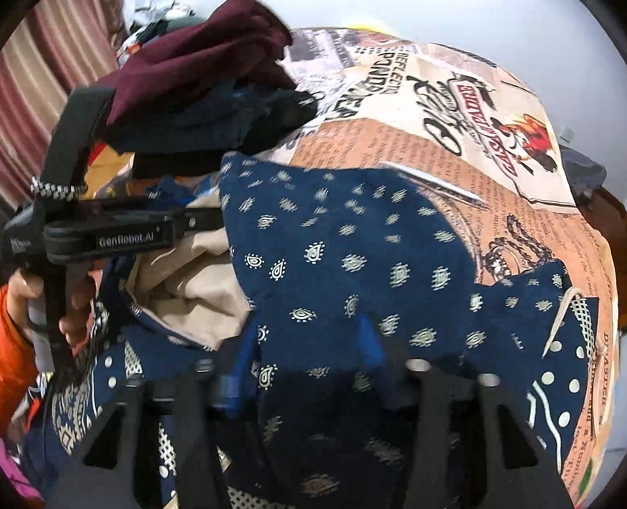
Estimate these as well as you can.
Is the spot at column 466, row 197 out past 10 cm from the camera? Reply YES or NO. YES
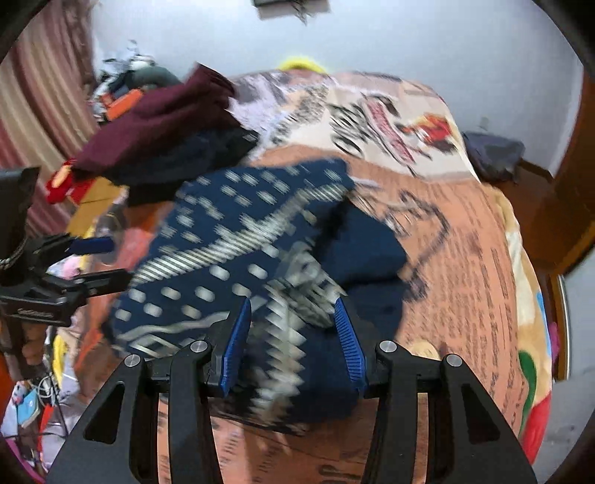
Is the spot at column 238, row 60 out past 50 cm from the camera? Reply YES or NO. YES
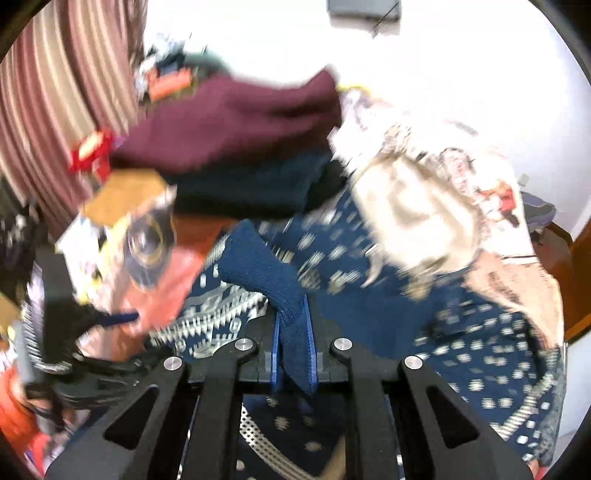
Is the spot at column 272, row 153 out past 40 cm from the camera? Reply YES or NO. NO
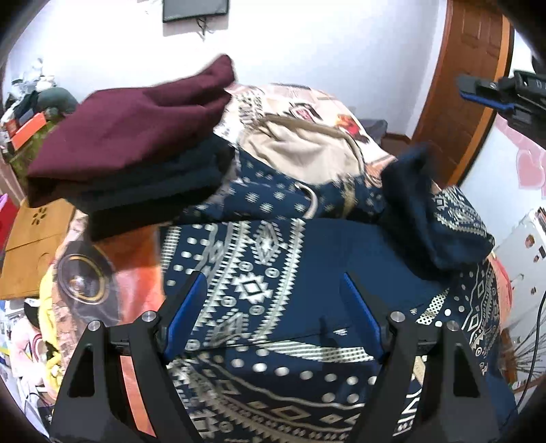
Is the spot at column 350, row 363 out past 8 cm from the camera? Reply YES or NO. YES
